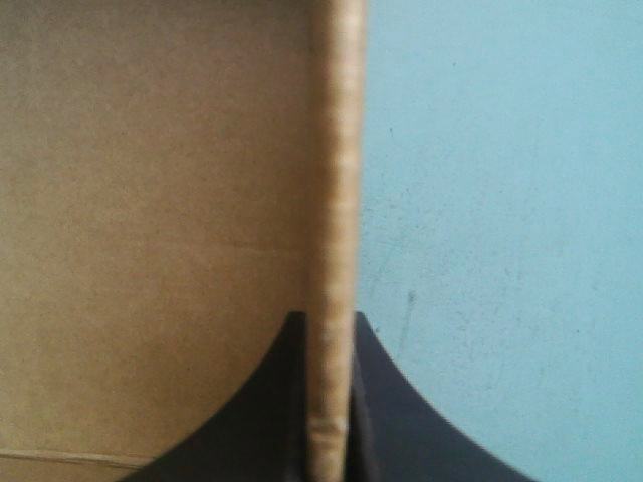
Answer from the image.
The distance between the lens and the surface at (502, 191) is 42.5 cm.
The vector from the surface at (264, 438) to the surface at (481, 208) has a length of 38.1 cm.
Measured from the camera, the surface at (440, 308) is 39.6 cm away.
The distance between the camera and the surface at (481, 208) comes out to 42.0 cm.
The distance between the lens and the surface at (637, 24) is 47.4 cm.
